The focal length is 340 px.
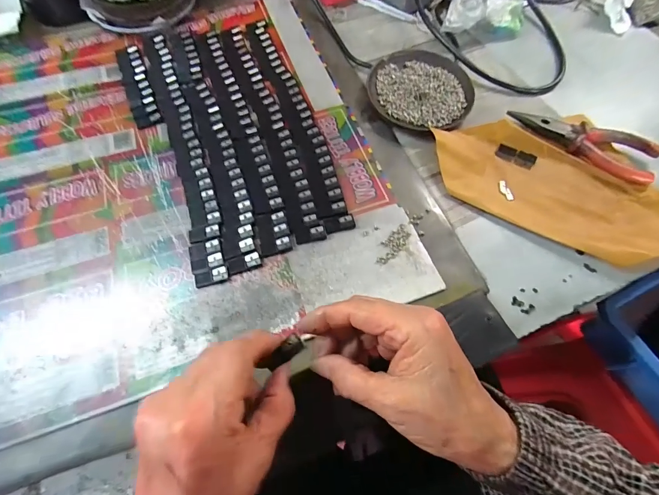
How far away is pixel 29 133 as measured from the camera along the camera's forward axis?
358 millimetres

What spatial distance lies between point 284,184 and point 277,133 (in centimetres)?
6.8

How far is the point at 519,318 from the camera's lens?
0.901 feet

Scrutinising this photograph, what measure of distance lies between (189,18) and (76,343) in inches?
16.39

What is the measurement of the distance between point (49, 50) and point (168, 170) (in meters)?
0.263

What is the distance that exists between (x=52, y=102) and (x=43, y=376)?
0.305m

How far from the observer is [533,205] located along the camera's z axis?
319mm

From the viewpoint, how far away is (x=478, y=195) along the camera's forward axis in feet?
1.067

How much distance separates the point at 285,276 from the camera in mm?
285

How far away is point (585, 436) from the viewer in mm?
227

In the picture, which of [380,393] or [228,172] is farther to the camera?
[228,172]

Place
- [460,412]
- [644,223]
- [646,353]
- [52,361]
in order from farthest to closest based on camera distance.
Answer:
[646,353], [644,223], [52,361], [460,412]

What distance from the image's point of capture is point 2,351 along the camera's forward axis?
0.837ft

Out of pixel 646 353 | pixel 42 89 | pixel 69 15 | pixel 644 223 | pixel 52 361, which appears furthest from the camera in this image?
pixel 69 15

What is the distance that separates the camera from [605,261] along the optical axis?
0.293m

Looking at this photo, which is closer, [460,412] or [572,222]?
[460,412]

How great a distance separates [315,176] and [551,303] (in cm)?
23.4

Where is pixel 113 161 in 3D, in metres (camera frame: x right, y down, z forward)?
(-0.217, -0.086, 0.339)

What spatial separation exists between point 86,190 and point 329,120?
252 mm

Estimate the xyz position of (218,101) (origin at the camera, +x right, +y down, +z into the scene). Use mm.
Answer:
(-124, -163, 377)

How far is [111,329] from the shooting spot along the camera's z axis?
0.263 metres

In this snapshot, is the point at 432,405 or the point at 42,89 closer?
the point at 432,405

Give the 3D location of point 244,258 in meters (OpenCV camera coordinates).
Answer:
(-0.073, 0.010, 0.290)
